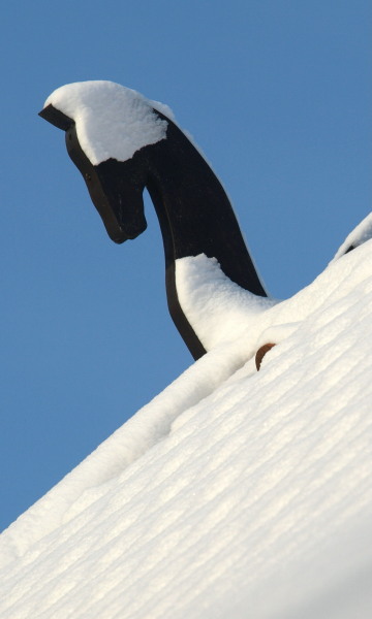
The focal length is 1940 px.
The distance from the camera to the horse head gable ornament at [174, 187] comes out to 4.0 m.
